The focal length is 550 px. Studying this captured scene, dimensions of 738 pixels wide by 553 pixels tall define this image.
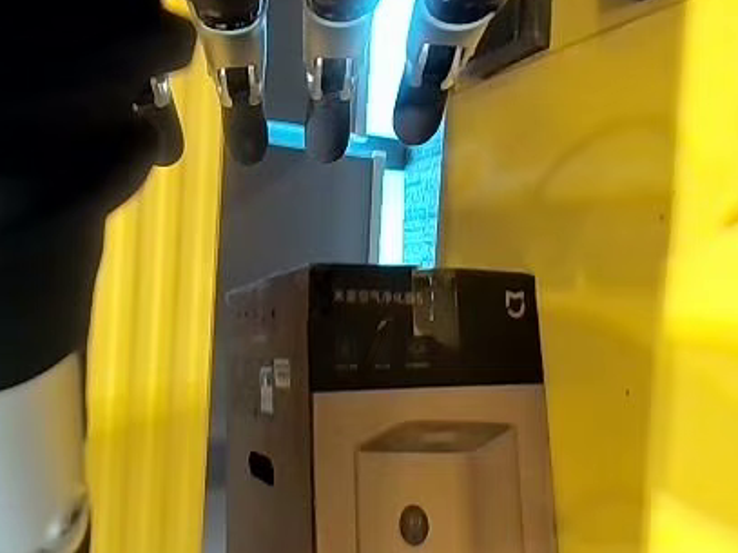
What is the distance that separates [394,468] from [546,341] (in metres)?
0.20

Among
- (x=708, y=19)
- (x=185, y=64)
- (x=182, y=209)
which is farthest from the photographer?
(x=708, y=19)

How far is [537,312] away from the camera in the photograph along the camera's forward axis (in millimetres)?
583

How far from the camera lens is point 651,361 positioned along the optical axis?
493mm

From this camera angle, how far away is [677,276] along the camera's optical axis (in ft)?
1.55

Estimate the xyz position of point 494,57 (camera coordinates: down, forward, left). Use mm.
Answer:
(-236, 599, -132)

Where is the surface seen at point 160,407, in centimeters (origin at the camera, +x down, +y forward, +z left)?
(6.4, 26.0, 10.2)

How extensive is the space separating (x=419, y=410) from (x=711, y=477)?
0.720 feet

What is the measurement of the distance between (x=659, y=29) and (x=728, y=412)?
0.991 feet

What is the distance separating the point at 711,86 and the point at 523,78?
16.7 cm

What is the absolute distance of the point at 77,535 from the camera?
0.322 ft

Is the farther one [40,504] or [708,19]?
[708,19]

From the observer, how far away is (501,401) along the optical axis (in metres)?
0.56

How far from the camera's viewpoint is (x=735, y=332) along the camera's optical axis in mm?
450

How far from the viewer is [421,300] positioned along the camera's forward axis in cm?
53.6

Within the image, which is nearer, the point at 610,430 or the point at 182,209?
the point at 182,209

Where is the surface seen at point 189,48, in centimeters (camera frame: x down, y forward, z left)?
(-3.0, 6.7, 2.3)

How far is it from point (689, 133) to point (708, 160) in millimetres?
25

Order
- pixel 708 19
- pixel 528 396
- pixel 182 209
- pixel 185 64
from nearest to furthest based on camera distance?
pixel 185 64 < pixel 182 209 < pixel 708 19 < pixel 528 396

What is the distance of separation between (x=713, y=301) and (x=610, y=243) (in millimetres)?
88

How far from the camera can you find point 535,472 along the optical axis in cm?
56.8

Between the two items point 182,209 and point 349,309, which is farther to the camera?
point 349,309

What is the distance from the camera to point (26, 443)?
7.7cm
